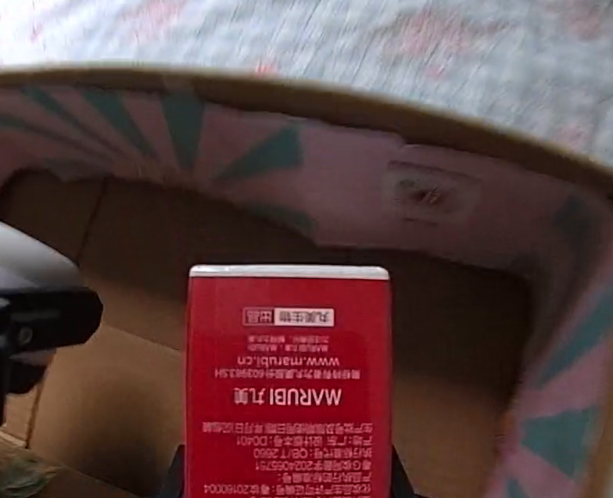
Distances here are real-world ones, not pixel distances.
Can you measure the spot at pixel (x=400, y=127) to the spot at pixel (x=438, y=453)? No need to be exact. 5 inches
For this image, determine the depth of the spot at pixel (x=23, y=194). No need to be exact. 9 inches
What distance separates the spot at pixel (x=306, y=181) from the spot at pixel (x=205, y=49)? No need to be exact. 5 inches
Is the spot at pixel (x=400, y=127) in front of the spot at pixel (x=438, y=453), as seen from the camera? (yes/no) yes
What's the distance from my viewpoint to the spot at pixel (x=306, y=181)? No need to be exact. 6 inches
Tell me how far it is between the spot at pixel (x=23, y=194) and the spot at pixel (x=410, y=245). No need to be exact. 8 inches
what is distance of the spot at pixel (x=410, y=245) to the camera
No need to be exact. 7 inches
